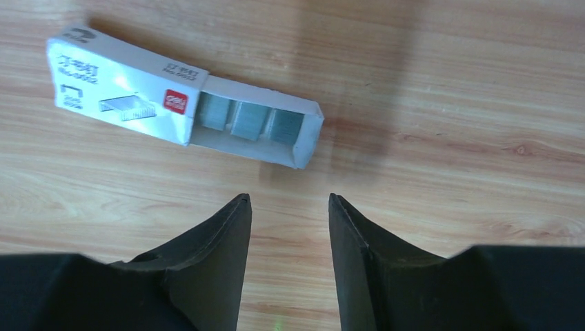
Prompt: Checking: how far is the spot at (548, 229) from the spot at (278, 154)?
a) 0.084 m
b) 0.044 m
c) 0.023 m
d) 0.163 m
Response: d) 0.163 m

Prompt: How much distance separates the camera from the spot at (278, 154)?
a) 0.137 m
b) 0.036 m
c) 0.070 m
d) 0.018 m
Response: a) 0.137 m

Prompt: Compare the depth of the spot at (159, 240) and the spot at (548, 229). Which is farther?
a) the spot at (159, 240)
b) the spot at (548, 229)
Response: a) the spot at (159, 240)

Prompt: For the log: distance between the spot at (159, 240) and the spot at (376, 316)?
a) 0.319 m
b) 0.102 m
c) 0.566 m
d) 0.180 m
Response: d) 0.180 m

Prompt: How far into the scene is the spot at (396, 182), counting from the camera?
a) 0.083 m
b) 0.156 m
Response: b) 0.156 m

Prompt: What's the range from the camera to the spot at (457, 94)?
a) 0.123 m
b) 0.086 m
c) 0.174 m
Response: a) 0.123 m

